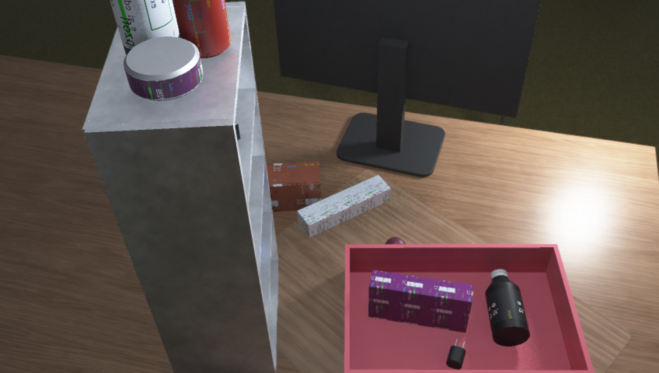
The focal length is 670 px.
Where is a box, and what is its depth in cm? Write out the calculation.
Position in the image: (343, 205)
Opposite edges: (301, 225), (388, 185)
Size in pixels = √((388 - 301)² + (225 - 185)²) = 96 px
Physical size ≈ 19.9 cm
Distance from the camera = focal length · physical size / size in pixels = 670 · 19.9 / 96 = 138.9 cm
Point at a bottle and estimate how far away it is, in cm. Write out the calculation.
Position in the image: (506, 311)
Opposite edges: (498, 269), (513, 345)
Size in pixels = √((513 - 498)² + (345 - 269)²) = 77 px
Physical size ≈ 13.7 cm
Distance from the camera = focal length · physical size / size in pixels = 670 · 13.7 / 77 = 119.2 cm
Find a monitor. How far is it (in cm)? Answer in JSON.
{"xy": [409, 64], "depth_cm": 134.7}
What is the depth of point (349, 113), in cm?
160.2
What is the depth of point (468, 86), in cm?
133.6
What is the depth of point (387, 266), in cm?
124.1
